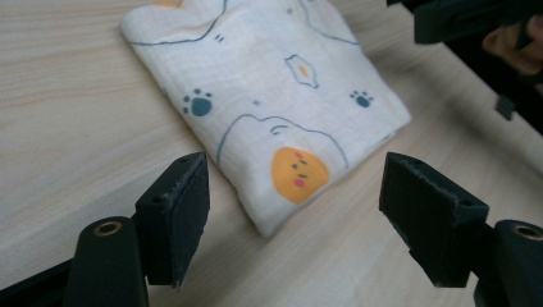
Operator: For this image, determine the depth of the cloth at (269, 96). Answer in centimeters. A rough figure will do. Digits only.
Robot: 16
Operator: Let me know the depth of point (90, 106). Answer in centimeters. A rough figure will do. Digits only.
Robot: 13
Operator: Which is the more distant of point (99, 14) and point (28, 212)?
Robot: point (99, 14)
